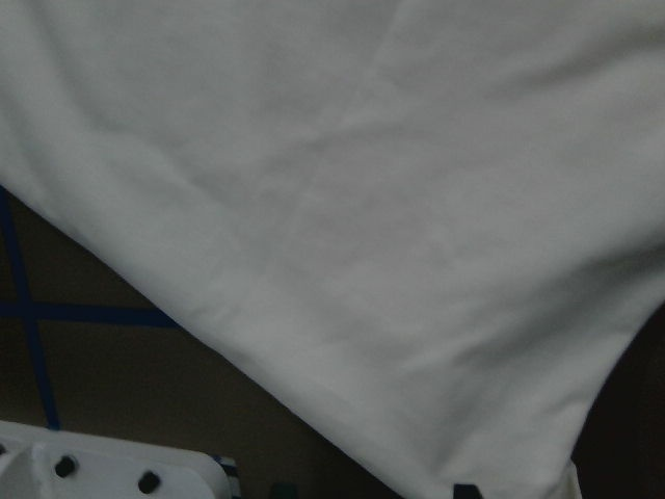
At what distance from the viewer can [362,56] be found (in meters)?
0.194

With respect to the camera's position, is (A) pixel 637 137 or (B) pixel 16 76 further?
(B) pixel 16 76

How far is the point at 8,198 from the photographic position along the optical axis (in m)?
0.269

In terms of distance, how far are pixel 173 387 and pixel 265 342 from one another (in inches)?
2.96

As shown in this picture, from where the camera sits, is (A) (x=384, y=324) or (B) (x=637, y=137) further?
(A) (x=384, y=324)

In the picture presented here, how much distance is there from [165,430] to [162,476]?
0.092 feet

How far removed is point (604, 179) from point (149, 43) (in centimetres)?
20.0

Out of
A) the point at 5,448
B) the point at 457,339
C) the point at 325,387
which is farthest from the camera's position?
the point at 5,448

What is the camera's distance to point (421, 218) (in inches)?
8.03

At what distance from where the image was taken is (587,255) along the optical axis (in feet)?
0.606

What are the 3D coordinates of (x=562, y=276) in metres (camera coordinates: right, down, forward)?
(0.090, 0.011, 0.189)

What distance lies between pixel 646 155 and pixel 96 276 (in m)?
0.267

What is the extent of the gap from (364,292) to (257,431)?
0.106m

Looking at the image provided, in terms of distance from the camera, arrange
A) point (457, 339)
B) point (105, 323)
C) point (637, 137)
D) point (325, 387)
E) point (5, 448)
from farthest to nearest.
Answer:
point (5, 448), point (105, 323), point (325, 387), point (457, 339), point (637, 137)

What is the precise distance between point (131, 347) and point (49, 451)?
0.340 ft

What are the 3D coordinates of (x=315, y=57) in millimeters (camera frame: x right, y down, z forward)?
(-8, -79, 199)

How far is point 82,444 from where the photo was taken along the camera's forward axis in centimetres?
29.6

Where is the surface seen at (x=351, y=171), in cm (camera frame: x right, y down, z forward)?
(0.8, -3.3, 20.8)

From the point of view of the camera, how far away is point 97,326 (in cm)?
27.4

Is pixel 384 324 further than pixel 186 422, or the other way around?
pixel 186 422

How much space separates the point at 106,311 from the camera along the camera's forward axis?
0.885ft

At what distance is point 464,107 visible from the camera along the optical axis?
0.624ft

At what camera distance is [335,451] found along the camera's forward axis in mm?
250
